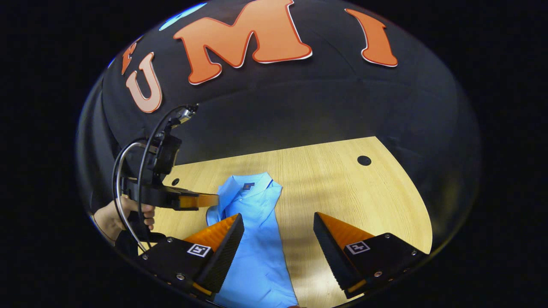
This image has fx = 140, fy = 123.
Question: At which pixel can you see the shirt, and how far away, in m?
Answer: x=257, y=244, 0.266 meters

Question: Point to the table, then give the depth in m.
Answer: x=368, y=205, 0.285 meters

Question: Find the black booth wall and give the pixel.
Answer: x=325, y=107

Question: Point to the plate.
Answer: can't see any plate

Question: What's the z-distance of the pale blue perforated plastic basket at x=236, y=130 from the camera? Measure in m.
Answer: no pale blue perforated plastic basket in view

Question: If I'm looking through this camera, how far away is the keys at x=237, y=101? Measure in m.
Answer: not visible

